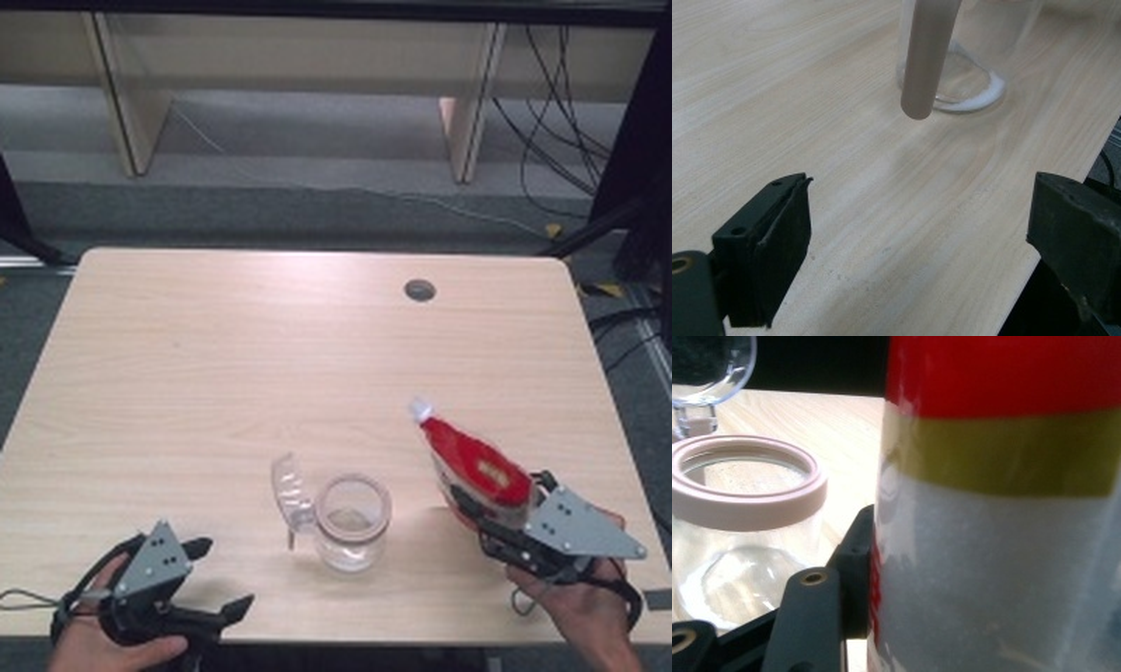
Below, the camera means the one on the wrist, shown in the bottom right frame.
From the camera's viewpoint, the closer of the surface at (738,533) and the surface at (878,432) is the surface at (738,533).
Checking the surface at (827,556) against the surface at (794,463), the farther from the camera turns out to be the surface at (827,556).
Depth-wise, of the surface at (810,614) and the surface at (769,474), the nearer is the surface at (810,614).
distance from the surface at (810,614) to the surface at (794,463) is roughly 14.9 centimetres
